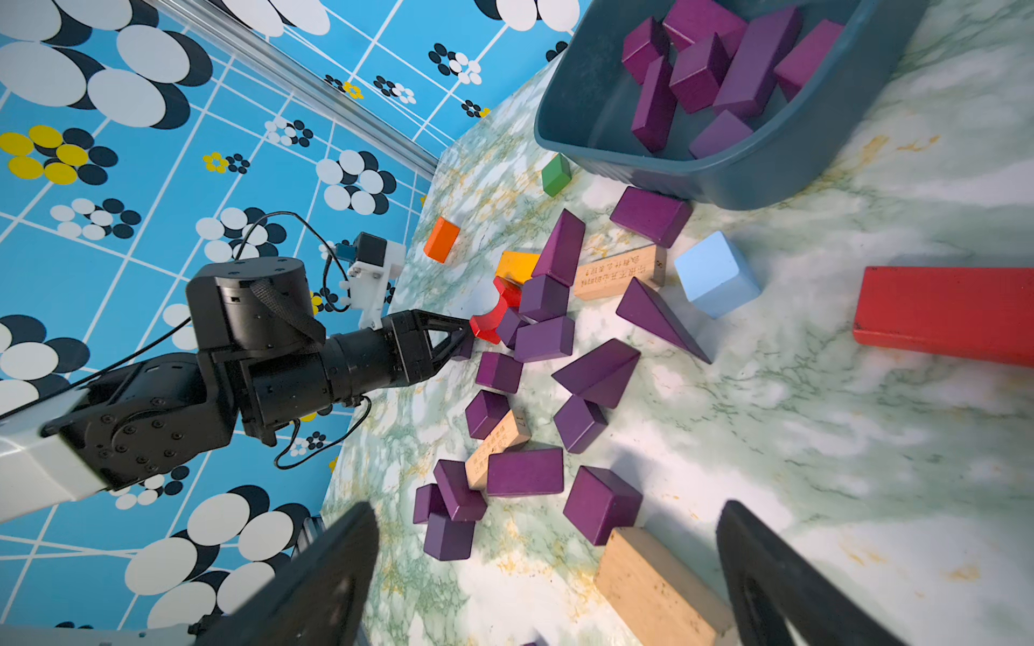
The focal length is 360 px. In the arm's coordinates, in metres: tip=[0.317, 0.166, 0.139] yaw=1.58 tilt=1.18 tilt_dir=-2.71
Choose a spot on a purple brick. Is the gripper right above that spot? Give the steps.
Purple brick: at (605, 501)
Spot straight below the gripper: (730, 536)
Error right in the image ≈ -0.051 m
Error up in the image ≈ 0.015 m
Image right, in the arm's axes = (cos(yaw), sin(yaw)) = (cos(1.58), sin(1.58)) = (-0.009, 1.000)
Image up, in the arm's axes = (-sin(yaw), cos(yaw)) = (-1.000, -0.009)
Move = error right · image right + error up · image up = -0.051 · (-0.009, 1.000) + 0.015 · (-1.000, -0.009) = (-0.015, -0.051) m
Target = tip + move = (0.317, 0.166) + (-0.015, -0.051) = (0.302, 0.115) m
Length of the move = √((-0.015)² + (-0.051)²) = 0.053 m
Lined up (within 0.02 m)? 0.053 ≥ 0.02, so no
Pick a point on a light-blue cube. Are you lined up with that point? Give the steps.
Light-blue cube: at (719, 283)
Spot straight below the gripper: (730, 536)
Error right in the image ≈ 0.034 m (measured parallel to the ground, though from here the point appears left of the landing spot)
Error up in the image ≈ 0.106 m
Image right, in the arm's axes = (cos(yaw), sin(yaw)) = (cos(1.58), sin(1.58)) = (-0.009, 1.000)
Image up, in the arm's axes = (-sin(yaw), cos(yaw)) = (-1.000, -0.009)
Move = error right · image right + error up · image up = 0.034 · (-0.009, 1.000) + 0.106 · (-1.000, -0.009) = (-0.106, 0.033) m
Target = tip + move = (0.317, 0.166) + (-0.106, 0.033) = (0.211, 0.199) m
Length of the move = √((-0.106)² + 0.033²) = 0.111 m
Lined up (within 0.02 m)? 0.111 ≥ 0.02, so no
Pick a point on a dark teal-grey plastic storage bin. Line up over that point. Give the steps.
Dark teal-grey plastic storage bin: at (752, 176)
Spot straight below the gripper: (730, 536)
Error right in the image ≈ 0.065 m
Error up in the image ≈ 0.143 m
Image right, in the arm's axes = (cos(yaw), sin(yaw)) = (cos(1.58), sin(1.58)) = (-0.009, 1.000)
Image up, in the arm's axes = (-sin(yaw), cos(yaw)) = (-1.000, -0.009)
Move = error right · image right + error up · image up = 0.065 · (-0.009, 1.000) + 0.143 · (-1.000, -0.009) = (-0.144, 0.064) m
Target = tip + move = (0.317, 0.166) + (-0.144, 0.064) = (0.173, 0.230) m
Length of the move = √((-0.144)² + 0.064²) = 0.158 m
Lined up before moving (within 0.02 m)? 0.158 ≥ 0.02, so no
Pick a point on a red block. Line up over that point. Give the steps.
Red block: at (938, 310)
Spot straight below the gripper: (730, 536)
Error right in the image ≈ 0.102 m
Error up in the image ≈ 0.068 m
Image right, in the arm's axes = (cos(yaw), sin(yaw)) = (cos(1.58), sin(1.58)) = (-0.009, 1.000)
Image up, in the arm's axes = (-sin(yaw), cos(yaw)) = (-1.000, -0.009)
Move = error right · image right + error up · image up = 0.102 · (-0.009, 1.000) + 0.068 · (-1.000, -0.009) = (-0.069, 0.101) m
Target = tip + move = (0.317, 0.166) + (-0.069, 0.101) = (0.248, 0.267) m
Length of the move = √((-0.069)² + 0.101²) = 0.122 m
Lined up before moving (within 0.02 m)? 0.122 ≥ 0.02, so no
